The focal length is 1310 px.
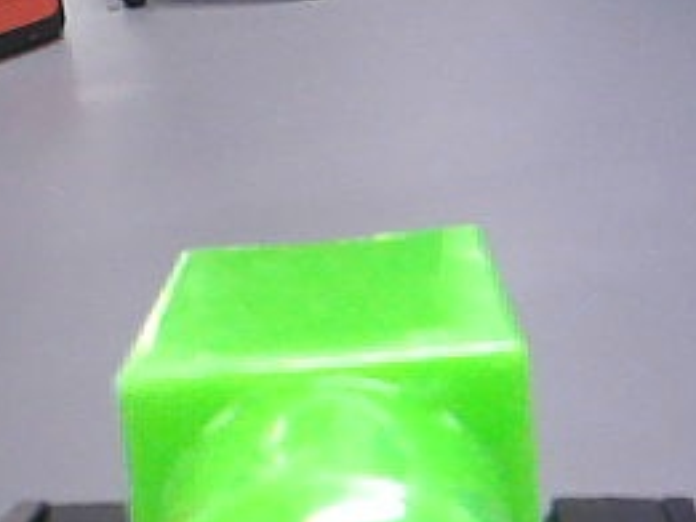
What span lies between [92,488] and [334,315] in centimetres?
165.6

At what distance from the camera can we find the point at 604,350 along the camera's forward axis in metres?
1.86

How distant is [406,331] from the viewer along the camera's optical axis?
10.4cm

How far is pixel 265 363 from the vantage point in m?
0.10

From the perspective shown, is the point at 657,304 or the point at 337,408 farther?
the point at 657,304

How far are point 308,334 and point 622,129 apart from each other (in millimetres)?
2297

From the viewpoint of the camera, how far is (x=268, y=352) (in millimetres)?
102

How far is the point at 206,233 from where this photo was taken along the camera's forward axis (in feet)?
7.03

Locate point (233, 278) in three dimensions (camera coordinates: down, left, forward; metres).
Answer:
(0.002, 0.011, 0.120)

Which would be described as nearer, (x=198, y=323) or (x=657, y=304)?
(x=198, y=323)

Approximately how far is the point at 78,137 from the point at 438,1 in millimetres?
852

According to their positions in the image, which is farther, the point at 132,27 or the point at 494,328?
the point at 132,27

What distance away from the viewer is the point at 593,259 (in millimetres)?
2034

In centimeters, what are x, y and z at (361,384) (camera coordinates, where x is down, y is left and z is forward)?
(0.9, -0.1, 9.9)

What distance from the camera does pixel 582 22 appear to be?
105.18 inches

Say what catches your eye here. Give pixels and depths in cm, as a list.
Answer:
- bright green block [329, 430]: 9.4 cm

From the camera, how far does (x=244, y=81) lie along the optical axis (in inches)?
100.46

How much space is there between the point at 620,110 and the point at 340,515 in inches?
93.36
